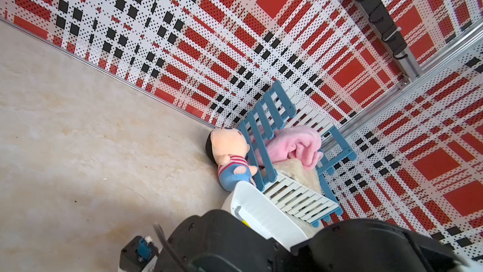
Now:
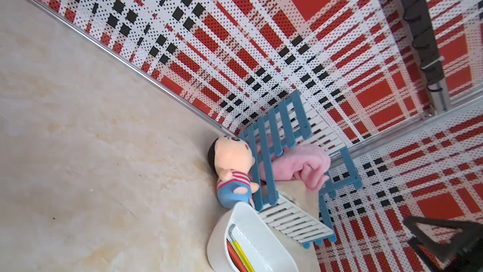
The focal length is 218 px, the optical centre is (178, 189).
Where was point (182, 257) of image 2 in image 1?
hidden
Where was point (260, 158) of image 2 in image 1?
[255, 146]
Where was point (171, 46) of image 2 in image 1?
[160, 60]
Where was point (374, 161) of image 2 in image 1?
[365, 136]
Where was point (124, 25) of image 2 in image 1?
[117, 49]
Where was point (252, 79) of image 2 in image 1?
[235, 78]
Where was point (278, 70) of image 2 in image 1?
[257, 66]
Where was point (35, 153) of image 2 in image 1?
[54, 151]
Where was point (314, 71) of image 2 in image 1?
[289, 61]
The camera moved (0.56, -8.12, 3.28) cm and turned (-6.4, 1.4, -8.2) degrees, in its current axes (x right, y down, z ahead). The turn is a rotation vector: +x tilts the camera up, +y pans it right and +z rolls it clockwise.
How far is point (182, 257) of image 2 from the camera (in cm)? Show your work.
Match in image 1: hidden, so can't triangulate
Depth ≈ 40.9 cm
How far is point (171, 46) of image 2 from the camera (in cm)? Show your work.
Match in image 1: (160, 60)
Lens distortion: small, but non-square pixels can throw off triangulation
Depth ≈ 54.0 cm
